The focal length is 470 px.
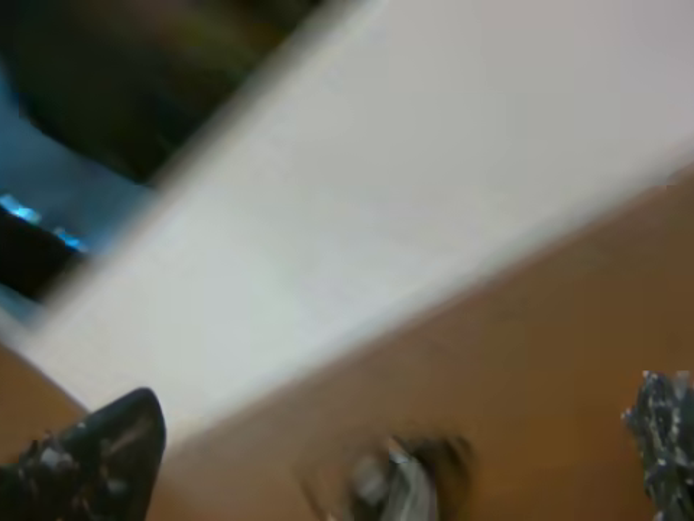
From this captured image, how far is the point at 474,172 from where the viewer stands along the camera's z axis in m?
0.588

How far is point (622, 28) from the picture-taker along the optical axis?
47.5 cm

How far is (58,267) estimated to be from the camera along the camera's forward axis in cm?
90.9

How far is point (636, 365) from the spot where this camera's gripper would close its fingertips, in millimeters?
307

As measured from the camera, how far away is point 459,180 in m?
0.598

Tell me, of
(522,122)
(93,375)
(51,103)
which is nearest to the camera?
(522,122)

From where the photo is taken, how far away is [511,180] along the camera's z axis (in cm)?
57.9

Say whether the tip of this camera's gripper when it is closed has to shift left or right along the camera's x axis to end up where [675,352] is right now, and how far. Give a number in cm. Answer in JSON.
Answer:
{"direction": "right", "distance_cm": 22.2}

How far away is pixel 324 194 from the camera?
661 millimetres

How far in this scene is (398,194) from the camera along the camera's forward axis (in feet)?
2.066

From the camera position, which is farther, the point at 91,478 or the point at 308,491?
the point at 308,491

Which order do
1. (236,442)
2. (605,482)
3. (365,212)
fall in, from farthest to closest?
1. (236,442)
2. (365,212)
3. (605,482)

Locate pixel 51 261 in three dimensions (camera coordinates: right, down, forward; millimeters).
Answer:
(-544, 1, 909)

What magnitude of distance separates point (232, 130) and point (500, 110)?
0.362 m

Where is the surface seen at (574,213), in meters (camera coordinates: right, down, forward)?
(0.282, -0.058, 0.558)

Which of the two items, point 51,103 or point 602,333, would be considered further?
point 51,103

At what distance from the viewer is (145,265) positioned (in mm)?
816

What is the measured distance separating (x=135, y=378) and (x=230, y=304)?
0.316 m

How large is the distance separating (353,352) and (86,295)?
0.533m

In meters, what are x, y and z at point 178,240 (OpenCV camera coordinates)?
(-0.266, -0.031, 0.772)

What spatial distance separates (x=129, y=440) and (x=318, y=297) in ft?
2.150

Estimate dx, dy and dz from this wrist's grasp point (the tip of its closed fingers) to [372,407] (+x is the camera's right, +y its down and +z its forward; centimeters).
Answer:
(2.2, 13.1, 43.5)

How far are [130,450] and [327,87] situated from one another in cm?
56.8

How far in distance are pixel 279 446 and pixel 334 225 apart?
0.997 feet

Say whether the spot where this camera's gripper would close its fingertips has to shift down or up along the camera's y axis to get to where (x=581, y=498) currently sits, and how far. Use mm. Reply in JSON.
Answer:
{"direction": "down", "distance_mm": 112}

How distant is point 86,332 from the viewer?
93.6 centimetres

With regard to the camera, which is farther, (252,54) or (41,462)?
(252,54)
